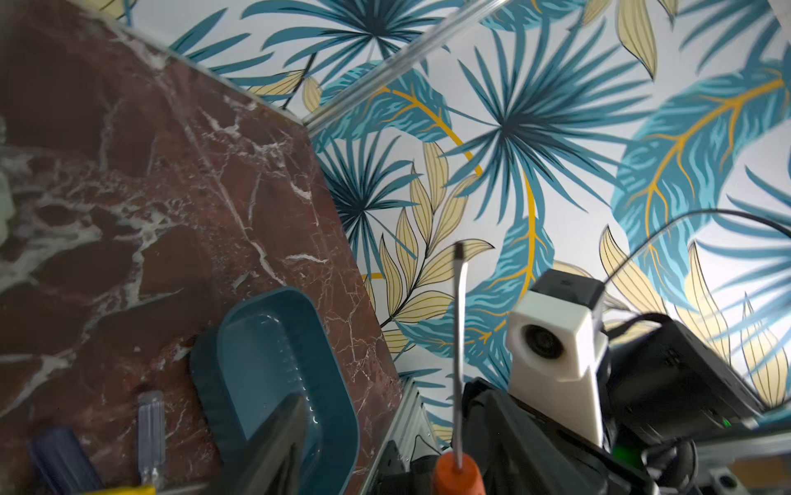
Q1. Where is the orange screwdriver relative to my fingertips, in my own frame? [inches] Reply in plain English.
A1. Expressed in the hand's own frame, the displacement to the orange screwdriver is 0.8 inches to the right, 0.8 inches down and 0.4 inches back.

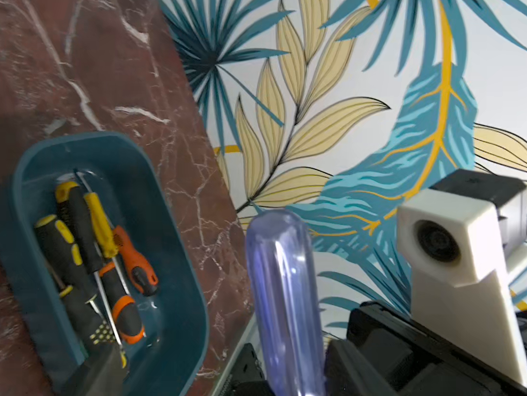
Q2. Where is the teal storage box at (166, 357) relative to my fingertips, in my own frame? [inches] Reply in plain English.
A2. Expressed in the hand's own frame, the displacement to the teal storage box is 2.4 inches to the left, 9.7 inches down and 6.7 inches forward.

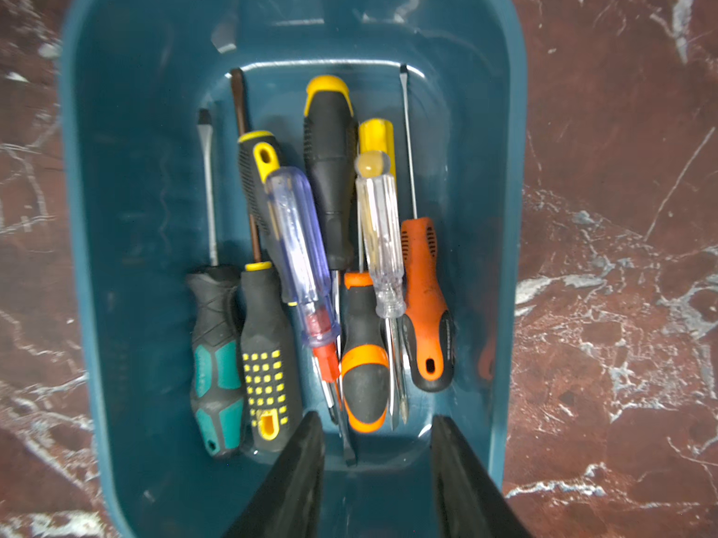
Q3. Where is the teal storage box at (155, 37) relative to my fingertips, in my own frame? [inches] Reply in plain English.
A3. Expressed in the hand's own frame, the displacement to the teal storage box is 3.7 inches to the left, 4.1 inches up and 3.7 inches forward.

